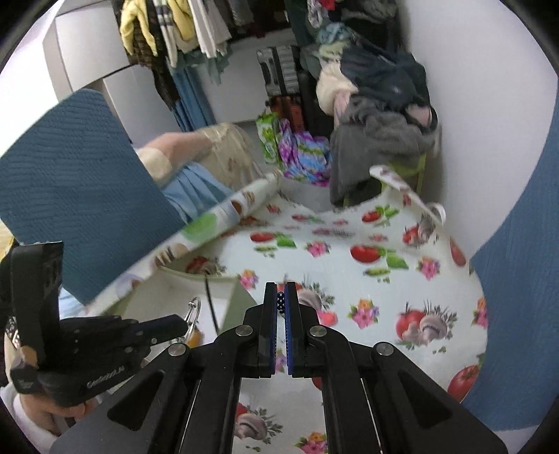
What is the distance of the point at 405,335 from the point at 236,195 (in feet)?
1.77

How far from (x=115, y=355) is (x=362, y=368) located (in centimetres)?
15.2

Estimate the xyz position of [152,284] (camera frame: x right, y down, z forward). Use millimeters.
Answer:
(-270, 111, 398)

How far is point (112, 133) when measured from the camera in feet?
1.09

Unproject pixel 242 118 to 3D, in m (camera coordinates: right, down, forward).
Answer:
(-0.403, -1.324, 2.212)

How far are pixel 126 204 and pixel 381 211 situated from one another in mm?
700

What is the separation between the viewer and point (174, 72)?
129.9cm

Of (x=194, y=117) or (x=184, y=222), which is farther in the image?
(x=194, y=117)

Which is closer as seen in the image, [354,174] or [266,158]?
[354,174]

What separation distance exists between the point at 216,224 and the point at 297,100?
129.5 cm

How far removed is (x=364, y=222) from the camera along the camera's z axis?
0.62m

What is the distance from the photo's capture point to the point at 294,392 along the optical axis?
0.898ft

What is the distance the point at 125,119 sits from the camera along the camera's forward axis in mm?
1579

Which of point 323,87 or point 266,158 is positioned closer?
point 323,87

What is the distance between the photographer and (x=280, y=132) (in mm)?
1343

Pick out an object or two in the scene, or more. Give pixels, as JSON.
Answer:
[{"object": "bangle", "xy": [194, 313]}]

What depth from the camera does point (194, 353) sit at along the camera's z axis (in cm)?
6.9

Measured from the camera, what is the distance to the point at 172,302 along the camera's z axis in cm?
43.1
